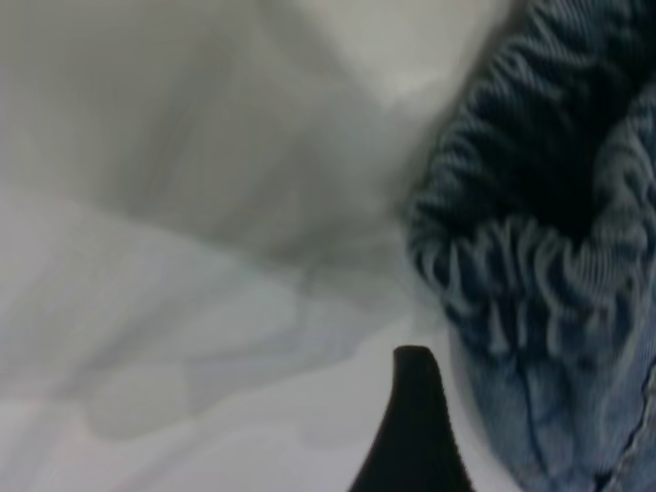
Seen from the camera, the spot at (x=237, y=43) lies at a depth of 13.2 cm.
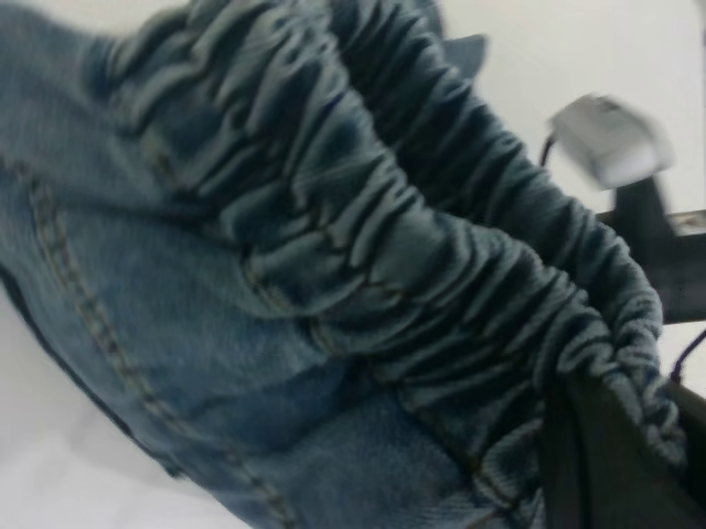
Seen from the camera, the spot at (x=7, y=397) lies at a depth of 29.6 cm.
